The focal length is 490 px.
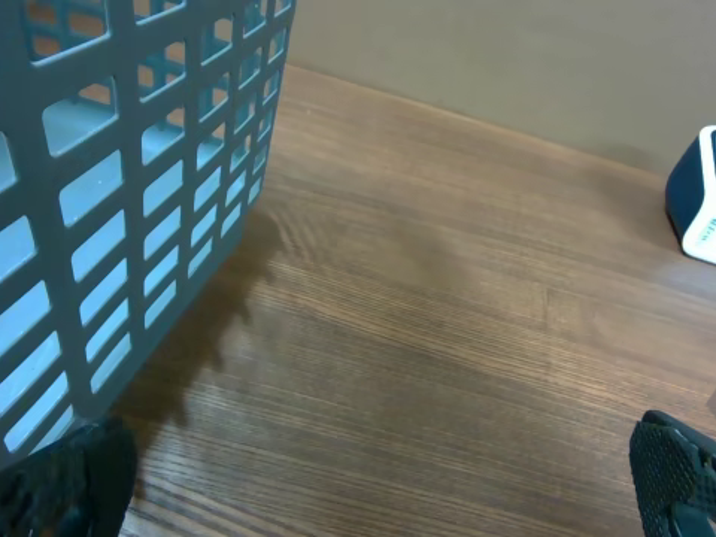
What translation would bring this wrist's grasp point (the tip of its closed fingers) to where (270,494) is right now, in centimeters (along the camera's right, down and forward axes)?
(-4.5, 7.0, 12.9)

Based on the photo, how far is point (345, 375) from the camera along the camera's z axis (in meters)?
0.28

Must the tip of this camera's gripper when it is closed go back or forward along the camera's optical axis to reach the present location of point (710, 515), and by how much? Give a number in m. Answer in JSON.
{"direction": "back", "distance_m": 0.026}

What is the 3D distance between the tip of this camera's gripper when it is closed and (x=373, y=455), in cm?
16.3

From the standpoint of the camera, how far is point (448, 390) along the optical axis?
28.3cm

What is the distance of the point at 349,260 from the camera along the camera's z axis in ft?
1.16

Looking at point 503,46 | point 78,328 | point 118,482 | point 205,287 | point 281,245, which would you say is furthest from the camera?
point 503,46

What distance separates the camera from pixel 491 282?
36.1 centimetres

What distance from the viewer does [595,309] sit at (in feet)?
1.18

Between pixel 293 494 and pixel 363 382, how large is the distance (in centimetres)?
7.3

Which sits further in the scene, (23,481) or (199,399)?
(199,399)

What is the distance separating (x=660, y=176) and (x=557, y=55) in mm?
194

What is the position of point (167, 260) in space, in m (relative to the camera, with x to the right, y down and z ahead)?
(-0.089, -0.004, 0.232)

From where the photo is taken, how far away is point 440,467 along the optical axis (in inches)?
9.71

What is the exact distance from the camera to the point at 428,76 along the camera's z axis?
0.57 metres

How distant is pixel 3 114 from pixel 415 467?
21.9cm

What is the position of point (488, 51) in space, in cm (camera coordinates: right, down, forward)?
(14.7, -24.3, 53.4)

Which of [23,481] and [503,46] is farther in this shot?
[503,46]

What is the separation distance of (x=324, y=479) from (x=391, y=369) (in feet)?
0.25

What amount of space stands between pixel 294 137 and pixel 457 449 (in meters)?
0.33

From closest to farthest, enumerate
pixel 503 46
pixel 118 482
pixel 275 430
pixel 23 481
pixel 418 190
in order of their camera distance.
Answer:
pixel 23 481 → pixel 118 482 → pixel 275 430 → pixel 418 190 → pixel 503 46

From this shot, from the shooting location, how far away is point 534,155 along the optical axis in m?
0.53

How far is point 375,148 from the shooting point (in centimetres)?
48.2

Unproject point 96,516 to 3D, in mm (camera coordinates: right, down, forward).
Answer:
(-45, 43, 86)

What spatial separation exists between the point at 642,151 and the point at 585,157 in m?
0.07

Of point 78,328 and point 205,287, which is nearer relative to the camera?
point 78,328

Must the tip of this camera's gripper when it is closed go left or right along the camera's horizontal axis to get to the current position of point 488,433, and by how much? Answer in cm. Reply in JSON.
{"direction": "right", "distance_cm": 6.8}
